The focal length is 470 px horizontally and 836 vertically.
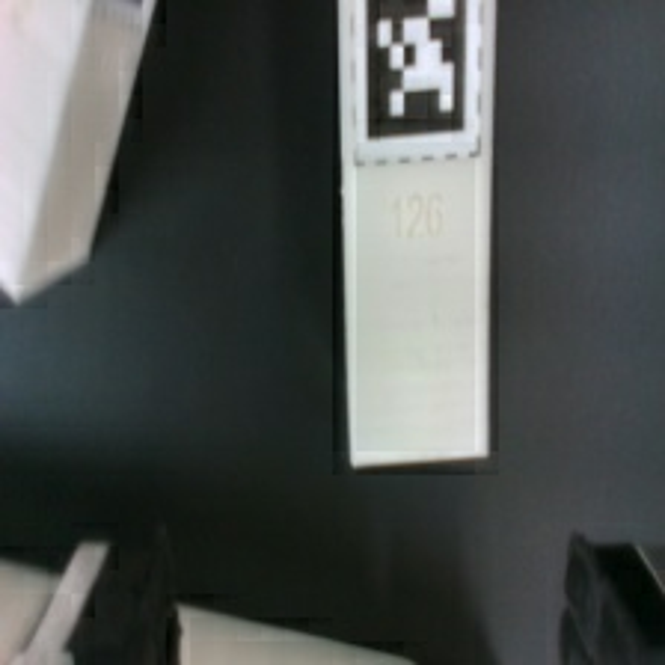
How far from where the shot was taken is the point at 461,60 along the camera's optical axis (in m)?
0.09

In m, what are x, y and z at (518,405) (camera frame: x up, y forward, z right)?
(-0.013, 0.136, 0.052)

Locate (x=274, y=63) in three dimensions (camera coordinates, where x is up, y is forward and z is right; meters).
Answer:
(0.039, 0.123, -0.016)

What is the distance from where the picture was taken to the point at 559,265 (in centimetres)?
13.1

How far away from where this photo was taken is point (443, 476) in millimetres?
139

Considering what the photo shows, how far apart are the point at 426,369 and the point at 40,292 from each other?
0.347 feet

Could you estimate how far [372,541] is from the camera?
14.1 centimetres

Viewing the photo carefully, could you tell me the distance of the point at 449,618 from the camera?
0.14 m

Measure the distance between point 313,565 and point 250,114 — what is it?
7.6 centimetres

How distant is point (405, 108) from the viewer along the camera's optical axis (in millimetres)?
95

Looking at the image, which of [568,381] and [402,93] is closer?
[402,93]

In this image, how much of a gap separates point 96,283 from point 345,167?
3.01 inches

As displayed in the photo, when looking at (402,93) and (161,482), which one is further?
(161,482)

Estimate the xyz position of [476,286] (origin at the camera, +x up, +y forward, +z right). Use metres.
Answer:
(0.005, 0.100, 0.030)

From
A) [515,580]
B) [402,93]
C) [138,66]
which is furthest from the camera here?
[515,580]

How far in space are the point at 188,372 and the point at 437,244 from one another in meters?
0.07

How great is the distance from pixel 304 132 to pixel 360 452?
0.169 feet

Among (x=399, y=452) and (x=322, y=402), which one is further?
(x=322, y=402)

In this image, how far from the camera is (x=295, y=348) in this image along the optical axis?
13.3 centimetres

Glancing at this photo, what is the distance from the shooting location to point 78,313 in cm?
13.1

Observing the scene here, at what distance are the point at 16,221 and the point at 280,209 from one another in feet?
0.20

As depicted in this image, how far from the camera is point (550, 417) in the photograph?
0.14m

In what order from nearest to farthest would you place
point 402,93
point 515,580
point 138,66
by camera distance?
point 402,93 < point 138,66 < point 515,580
